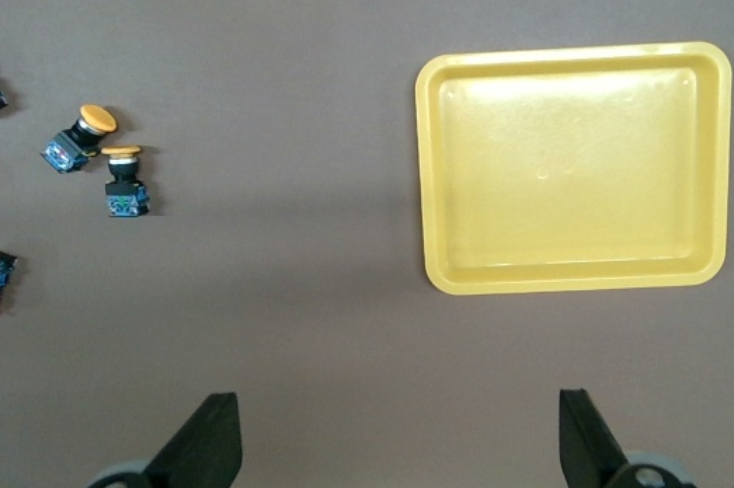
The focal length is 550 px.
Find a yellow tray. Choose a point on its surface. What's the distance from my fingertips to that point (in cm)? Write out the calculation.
Where the fingertips would meet: pixel (399, 400), depth ≈ 16.4 cm
Yellow tray: pixel (574, 164), depth ≈ 60.7 cm
Forward = object depth - fingertip depth = 60.7 - 16.4 = 44.3 cm
Right of the fingertips ≈ 16.6 cm
Down from the fingertips ≈ -10.2 cm
Straight-line distance = √(forward² + right² + down²) = √(44.3² + 16.6² + (-10.2)²) = 48.4 cm
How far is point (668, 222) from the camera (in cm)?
61.6
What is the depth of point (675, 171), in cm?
60.6
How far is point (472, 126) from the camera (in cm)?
60.4
